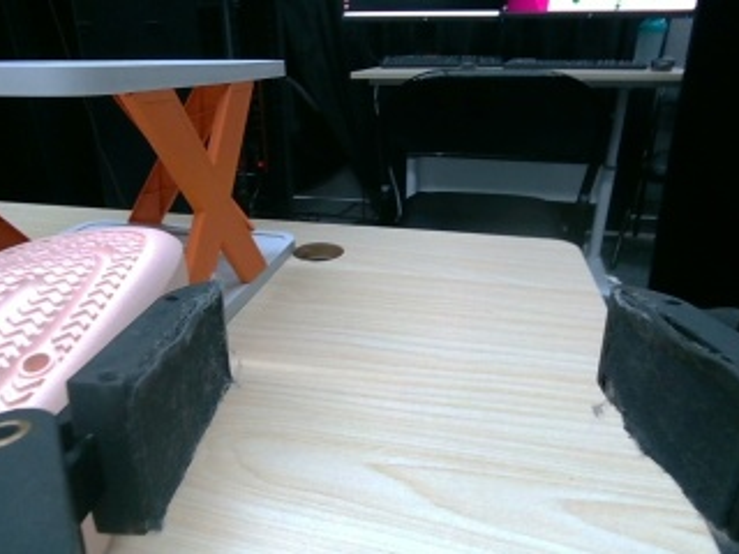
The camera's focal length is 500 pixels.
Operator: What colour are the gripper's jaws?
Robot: Dark grey or black.
Operator: What's the distance to point <266, 118> from the camera position? Use m. Return JSON.
Robot: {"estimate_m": 2.038}
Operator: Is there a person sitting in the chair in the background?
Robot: No, it's empty.
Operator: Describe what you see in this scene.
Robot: A light wood-grain table stretches out between two dark gripper jaws. On the left are a pink object with a textured, zigzag-patterned surface and a small stand with crossed legs. In the background, a black chair stands in front of a desk with screens and keyboards, with dark curtains around it.
Operator: Of point <610, 418> and point <252, 356>, which sits deeper in the scene? Return JSON.
Robot: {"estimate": "point <252, 356>"}
Operator: Which is the more faraway one, the slipper at <8, 322> or point <102, 183>? Return JSON.
Robot: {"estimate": "point <102, 183>"}
